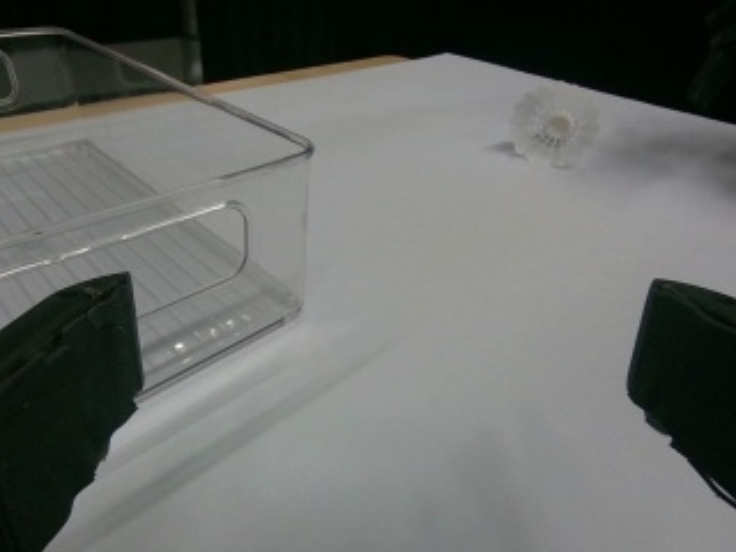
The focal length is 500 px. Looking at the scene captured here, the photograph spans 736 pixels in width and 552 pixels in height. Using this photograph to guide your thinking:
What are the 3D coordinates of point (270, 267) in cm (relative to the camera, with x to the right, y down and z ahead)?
(-3.8, -0.3, 19.4)

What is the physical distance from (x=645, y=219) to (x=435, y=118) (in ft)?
0.70

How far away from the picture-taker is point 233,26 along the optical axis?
1.33 metres

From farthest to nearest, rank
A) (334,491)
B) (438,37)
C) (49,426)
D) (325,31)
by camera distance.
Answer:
(325,31), (438,37), (334,491), (49,426)

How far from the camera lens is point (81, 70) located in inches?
12.26

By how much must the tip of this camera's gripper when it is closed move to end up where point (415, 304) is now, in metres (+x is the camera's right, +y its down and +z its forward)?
(0.020, 0.006, 0.129)

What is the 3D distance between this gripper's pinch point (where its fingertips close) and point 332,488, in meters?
0.08

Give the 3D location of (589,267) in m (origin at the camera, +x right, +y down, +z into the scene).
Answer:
(0.124, -0.004, 0.286)

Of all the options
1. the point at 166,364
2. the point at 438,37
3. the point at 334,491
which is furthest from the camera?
the point at 438,37

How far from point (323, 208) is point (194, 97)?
11.1cm

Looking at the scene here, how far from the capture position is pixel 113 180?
1.031ft

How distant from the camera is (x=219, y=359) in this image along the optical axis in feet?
0.65

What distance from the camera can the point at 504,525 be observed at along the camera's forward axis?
0.512ft

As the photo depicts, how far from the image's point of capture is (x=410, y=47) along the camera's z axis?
94.0cm

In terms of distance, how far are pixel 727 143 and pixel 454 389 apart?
1.477 feet

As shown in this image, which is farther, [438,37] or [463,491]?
[438,37]

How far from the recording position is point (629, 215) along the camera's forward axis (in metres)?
0.35

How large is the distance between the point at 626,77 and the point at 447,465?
66.8cm

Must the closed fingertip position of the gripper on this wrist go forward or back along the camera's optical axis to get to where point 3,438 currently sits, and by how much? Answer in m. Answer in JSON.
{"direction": "back", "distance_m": 0.059}

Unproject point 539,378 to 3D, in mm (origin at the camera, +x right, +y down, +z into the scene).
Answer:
(71, 42, 211)

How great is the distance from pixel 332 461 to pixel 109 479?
7.1 cm

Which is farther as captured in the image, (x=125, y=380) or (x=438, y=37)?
(x=438, y=37)

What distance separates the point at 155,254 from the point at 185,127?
6.4 cm

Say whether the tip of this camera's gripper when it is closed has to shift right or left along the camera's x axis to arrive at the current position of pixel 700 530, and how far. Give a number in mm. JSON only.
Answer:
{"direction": "right", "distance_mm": 102}

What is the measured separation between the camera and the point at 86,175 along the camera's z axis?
1.030 ft

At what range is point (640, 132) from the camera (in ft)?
1.63
